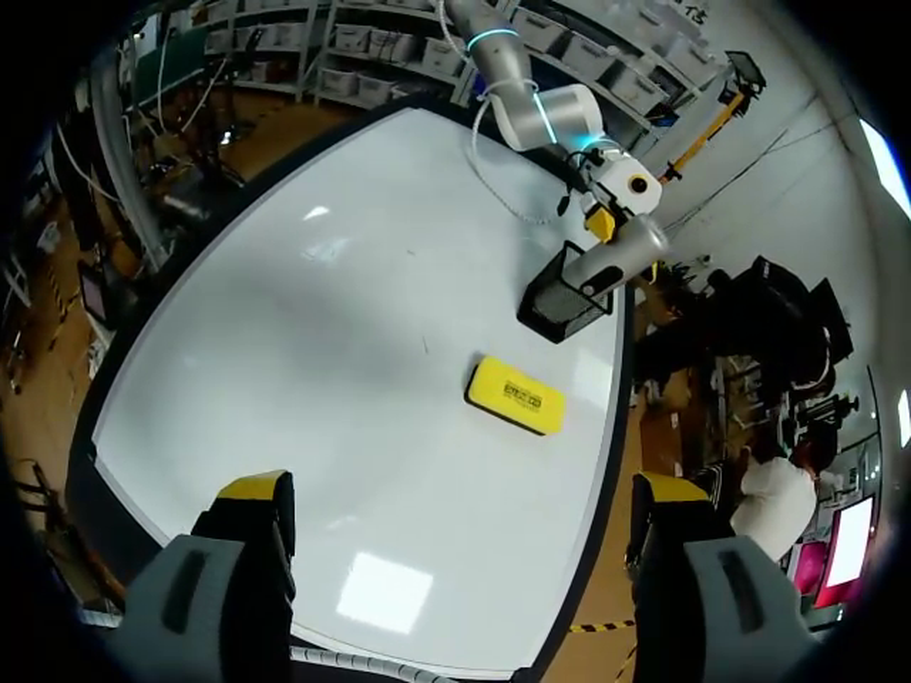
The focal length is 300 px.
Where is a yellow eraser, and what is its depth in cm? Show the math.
Location: (498, 390)
Opposite edges: (507, 420), (528, 378)
Size in pixels = √((528 − 507)² + (420 − 378)²) = 47 px
Actual size ≈ 5.0 cm
Depth = focal length × actual size ÷ size in pixels = 300 × 5.0 ÷ 47 = 31.9 cm
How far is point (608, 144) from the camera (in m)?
0.358
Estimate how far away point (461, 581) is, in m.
0.233
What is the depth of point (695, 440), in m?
1.571
